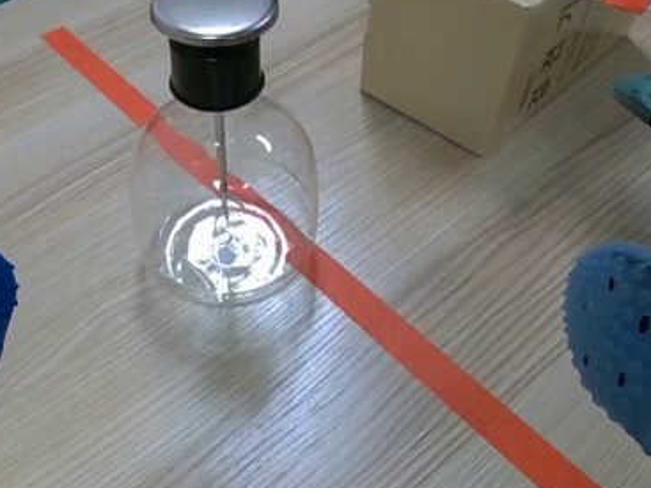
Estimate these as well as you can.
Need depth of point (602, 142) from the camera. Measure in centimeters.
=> 44.0
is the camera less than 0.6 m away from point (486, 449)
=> Yes.
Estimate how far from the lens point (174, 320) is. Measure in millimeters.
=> 348
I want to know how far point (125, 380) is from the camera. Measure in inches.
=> 12.9
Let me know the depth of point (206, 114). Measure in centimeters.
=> 28.6
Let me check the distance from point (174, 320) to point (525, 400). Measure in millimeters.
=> 171
